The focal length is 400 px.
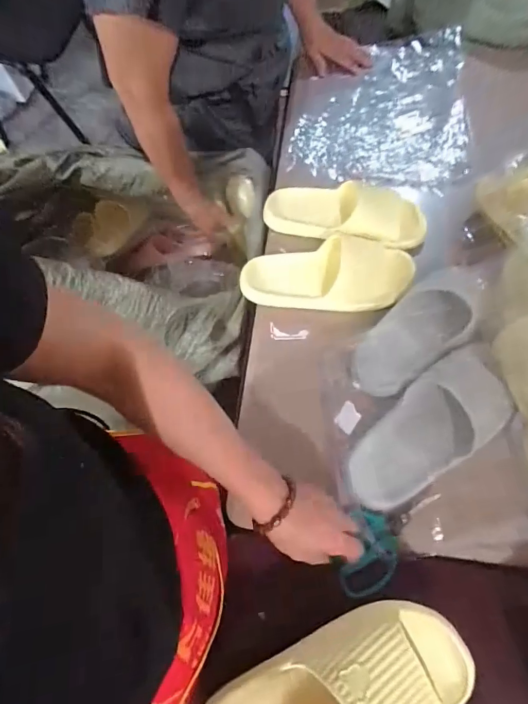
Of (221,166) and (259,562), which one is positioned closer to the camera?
(259,562)

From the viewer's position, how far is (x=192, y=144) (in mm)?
739

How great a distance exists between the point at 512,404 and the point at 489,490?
0.338ft

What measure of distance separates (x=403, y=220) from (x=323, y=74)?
0.40m

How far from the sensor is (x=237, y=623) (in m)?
0.44

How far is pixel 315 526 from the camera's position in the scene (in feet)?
1.24

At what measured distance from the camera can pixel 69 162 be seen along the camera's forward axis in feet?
2.60

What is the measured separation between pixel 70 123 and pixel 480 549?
2254mm

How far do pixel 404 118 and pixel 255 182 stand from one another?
0.952 ft

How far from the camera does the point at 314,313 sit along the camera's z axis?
58.6 cm

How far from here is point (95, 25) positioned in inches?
20.13

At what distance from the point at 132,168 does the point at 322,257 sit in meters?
0.44

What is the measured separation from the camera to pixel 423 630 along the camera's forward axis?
368 millimetres

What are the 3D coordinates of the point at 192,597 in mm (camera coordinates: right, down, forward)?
(-54, 186, 305)

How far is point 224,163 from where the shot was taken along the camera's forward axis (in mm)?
756

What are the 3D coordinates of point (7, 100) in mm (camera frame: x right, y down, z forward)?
(-1173, -1151, 1846)

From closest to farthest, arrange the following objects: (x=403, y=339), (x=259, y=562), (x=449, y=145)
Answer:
(x=259, y=562) < (x=403, y=339) < (x=449, y=145)

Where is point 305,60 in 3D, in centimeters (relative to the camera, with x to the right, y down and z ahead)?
(8.4, -58.5, 81.1)

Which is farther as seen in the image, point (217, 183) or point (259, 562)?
point (217, 183)

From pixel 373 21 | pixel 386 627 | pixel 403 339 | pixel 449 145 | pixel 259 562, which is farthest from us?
pixel 373 21

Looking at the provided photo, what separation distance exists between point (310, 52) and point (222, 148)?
0.28 meters

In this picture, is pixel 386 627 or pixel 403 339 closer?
pixel 386 627

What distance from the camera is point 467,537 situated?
1.531ft
